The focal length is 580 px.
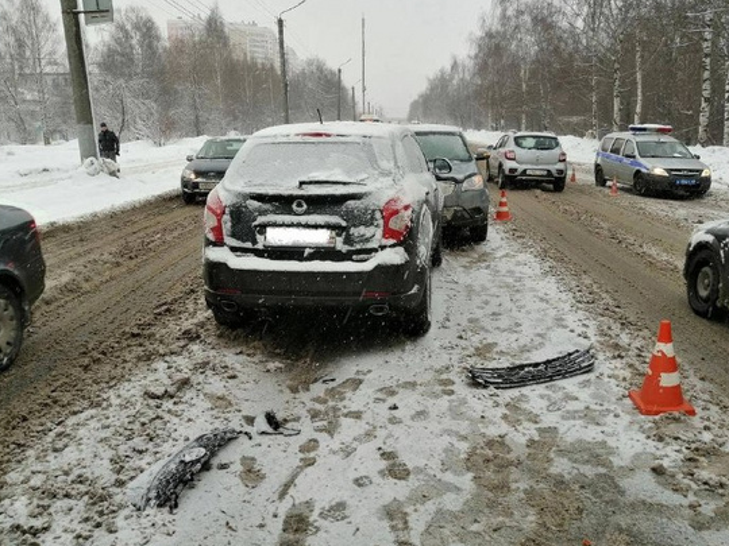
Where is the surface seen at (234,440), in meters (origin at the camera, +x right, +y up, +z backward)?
(-0.77, -0.99, -3.45)

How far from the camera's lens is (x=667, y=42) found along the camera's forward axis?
30.1 metres

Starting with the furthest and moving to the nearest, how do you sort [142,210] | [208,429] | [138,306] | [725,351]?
[142,210]
[138,306]
[725,351]
[208,429]

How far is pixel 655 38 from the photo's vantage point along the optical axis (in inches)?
1185

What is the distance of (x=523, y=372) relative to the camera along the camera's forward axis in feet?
14.0

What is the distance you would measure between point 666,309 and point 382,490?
4.26m

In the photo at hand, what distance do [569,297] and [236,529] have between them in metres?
4.61

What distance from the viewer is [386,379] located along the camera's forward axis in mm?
4239

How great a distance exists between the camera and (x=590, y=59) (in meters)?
36.7

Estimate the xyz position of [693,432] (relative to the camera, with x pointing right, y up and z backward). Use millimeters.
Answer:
(1958, -949, -3446)

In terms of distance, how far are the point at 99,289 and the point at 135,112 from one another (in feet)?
170

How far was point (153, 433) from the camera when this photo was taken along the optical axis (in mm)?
3509

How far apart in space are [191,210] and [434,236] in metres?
8.29

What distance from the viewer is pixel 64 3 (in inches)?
599

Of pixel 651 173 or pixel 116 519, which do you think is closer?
pixel 116 519

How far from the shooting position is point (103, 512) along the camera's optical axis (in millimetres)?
2766

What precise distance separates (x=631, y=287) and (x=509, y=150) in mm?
9985

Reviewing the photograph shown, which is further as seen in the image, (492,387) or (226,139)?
(226,139)

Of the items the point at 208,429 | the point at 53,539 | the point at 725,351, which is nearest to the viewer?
the point at 53,539

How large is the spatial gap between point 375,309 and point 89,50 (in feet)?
209

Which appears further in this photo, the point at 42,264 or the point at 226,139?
the point at 226,139

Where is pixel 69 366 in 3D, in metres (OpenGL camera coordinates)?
(-2.27, -0.72, -4.53)

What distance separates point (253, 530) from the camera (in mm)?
2647
